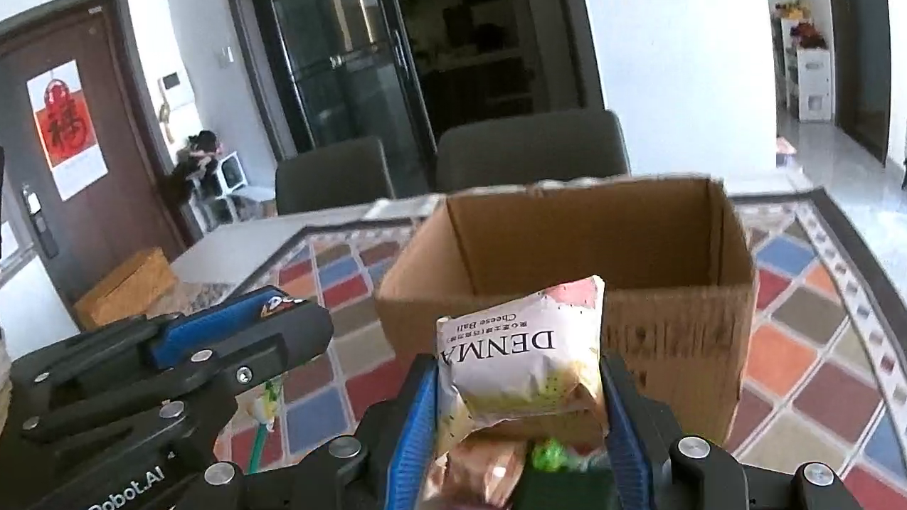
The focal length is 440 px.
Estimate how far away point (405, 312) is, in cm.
25.8
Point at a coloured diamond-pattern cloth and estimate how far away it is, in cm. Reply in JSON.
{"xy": [829, 393], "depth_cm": 27.5}
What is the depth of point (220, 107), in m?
1.825
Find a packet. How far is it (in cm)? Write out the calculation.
Pixel: (525, 358)
Edge pixels: (439, 386), (599, 354)
Apparent span = sqrt((599 - 439)**2 + (386 - 354)**2) = 163 px
Actual span ~ 4.0 cm
Distance from the camera = focal length * actual span / apparent span = 440 * 4.0 / 163 = 10.8 cm
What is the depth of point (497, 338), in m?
0.107
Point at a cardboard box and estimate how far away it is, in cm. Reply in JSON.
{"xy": [667, 248], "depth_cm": 35.1}
